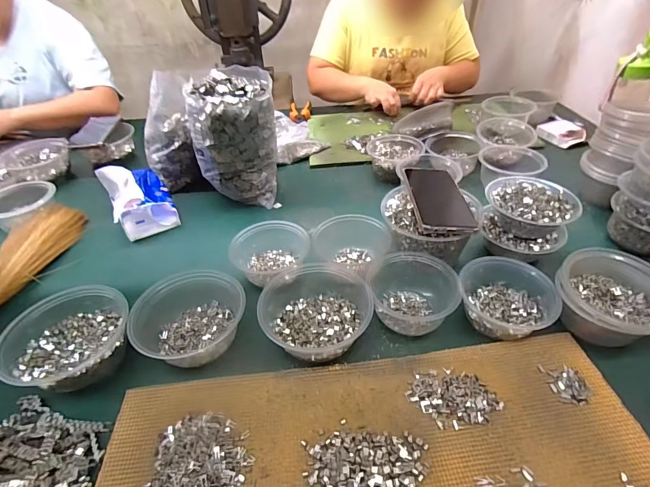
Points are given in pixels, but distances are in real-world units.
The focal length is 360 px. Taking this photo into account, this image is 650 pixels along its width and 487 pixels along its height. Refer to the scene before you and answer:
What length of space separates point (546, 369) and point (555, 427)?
65 mm

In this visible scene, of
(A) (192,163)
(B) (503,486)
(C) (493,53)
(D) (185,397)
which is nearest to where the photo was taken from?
(B) (503,486)

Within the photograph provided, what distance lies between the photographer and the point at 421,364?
1.393 ft

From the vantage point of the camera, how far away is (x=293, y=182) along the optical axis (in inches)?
30.53

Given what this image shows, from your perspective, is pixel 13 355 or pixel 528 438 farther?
pixel 13 355

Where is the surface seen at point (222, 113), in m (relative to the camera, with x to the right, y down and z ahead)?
(-0.161, -0.205, 0.572)

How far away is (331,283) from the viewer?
51.5cm

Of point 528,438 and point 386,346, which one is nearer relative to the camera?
point 528,438

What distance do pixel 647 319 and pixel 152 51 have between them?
1.95 metres

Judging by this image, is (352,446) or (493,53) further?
(493,53)

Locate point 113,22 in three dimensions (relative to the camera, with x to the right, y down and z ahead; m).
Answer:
(-0.887, -0.929, 1.527)

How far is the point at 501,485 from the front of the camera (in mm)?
327

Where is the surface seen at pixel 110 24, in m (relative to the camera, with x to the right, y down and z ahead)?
(-0.898, -0.920, 1.524)

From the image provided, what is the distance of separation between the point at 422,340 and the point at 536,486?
180 millimetres

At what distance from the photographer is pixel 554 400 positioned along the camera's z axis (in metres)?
0.38

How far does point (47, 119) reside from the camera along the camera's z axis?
89.3cm

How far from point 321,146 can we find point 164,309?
0.51m

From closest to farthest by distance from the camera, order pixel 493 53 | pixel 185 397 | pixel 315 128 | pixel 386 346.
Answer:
1. pixel 185 397
2. pixel 386 346
3. pixel 315 128
4. pixel 493 53

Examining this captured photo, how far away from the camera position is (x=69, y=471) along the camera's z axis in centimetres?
34.5

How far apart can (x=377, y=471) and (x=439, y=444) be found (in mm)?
68

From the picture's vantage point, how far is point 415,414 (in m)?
0.38

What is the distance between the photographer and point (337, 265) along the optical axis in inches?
21.98

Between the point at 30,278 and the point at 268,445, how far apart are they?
470mm
